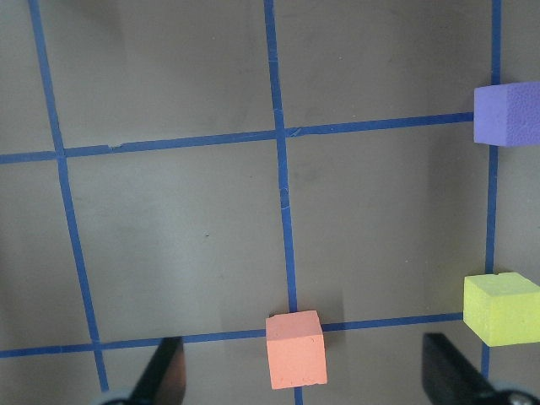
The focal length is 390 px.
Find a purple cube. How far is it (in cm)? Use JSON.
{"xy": [507, 109], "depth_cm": 36.9}
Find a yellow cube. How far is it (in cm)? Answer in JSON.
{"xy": [501, 304], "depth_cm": 41.3}
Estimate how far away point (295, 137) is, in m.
0.433
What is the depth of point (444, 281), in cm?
47.1
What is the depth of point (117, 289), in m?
0.469
